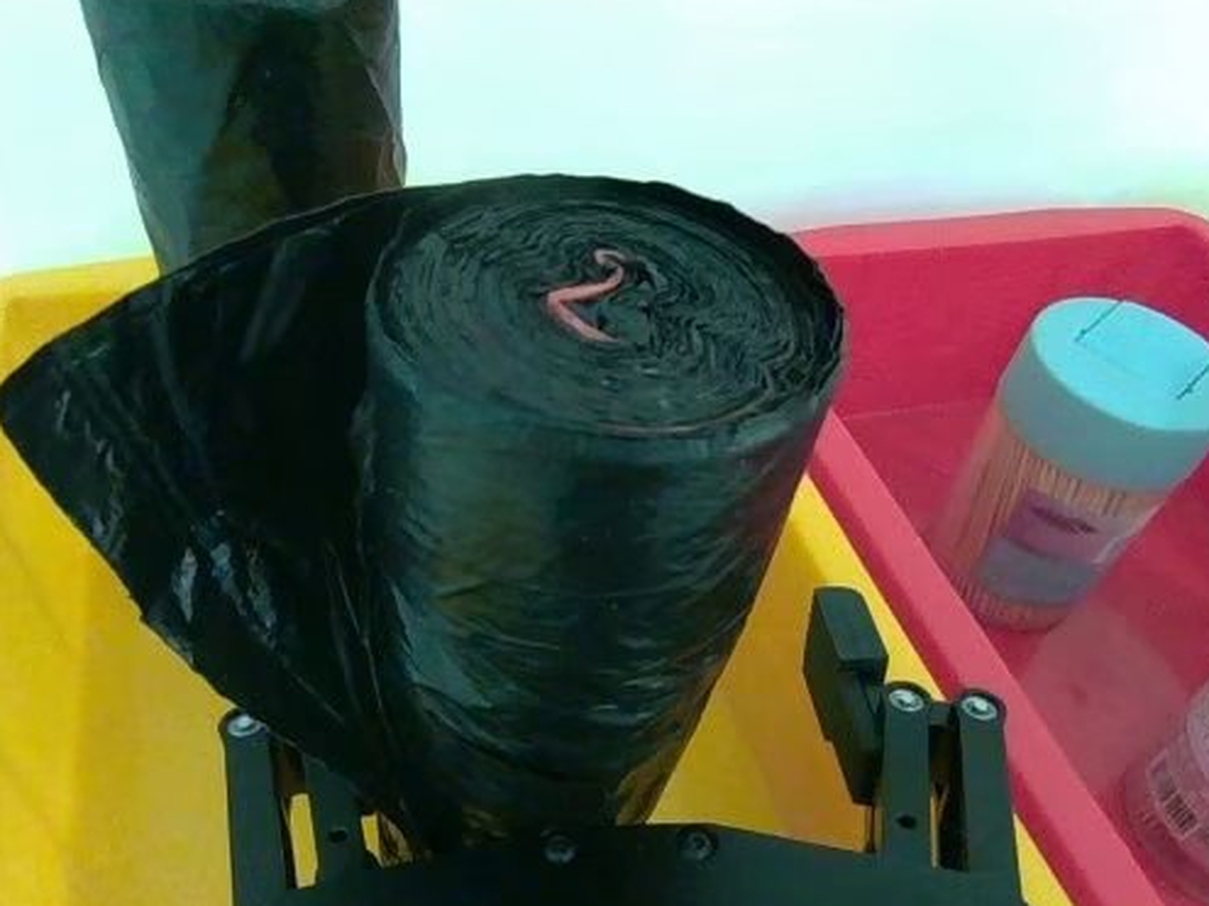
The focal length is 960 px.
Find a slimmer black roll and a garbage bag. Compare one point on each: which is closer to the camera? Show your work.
Slimmer black roll: pixel (240, 59), depth: about 14.0 cm
Garbage bag: pixel (580, 474), depth: about 8.0 cm
Depths: 8.0 < 14.0
Answer: garbage bag
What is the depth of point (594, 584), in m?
0.09
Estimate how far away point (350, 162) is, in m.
0.16
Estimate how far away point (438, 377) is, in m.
0.08
